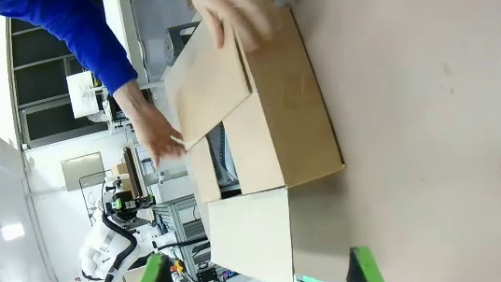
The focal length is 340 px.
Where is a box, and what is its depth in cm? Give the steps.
Pixel: (261, 92)
Edges: (231, 29), (293, 272)
Size in pixels = √((293 − 231)² + (272 − 29)²) = 251 px
Real size ≈ 32.1 cm
Distance from the camera = focal length × real size / size in pixels = 340 × 32.1 / 251 = 43.5 cm
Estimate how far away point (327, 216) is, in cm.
52.0
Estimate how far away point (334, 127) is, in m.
0.453
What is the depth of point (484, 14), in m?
0.225
